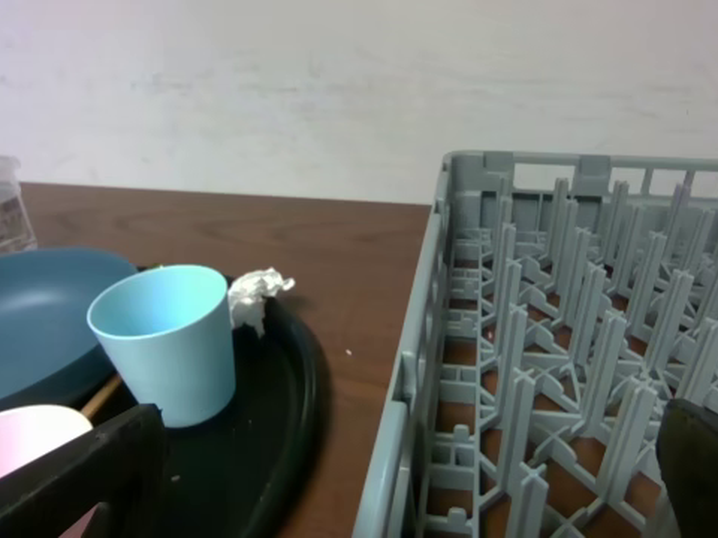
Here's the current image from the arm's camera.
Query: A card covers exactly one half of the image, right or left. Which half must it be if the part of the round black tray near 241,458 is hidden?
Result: left
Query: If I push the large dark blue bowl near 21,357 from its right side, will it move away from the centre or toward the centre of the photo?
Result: away from the centre
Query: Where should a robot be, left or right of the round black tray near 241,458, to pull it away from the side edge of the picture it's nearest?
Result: right
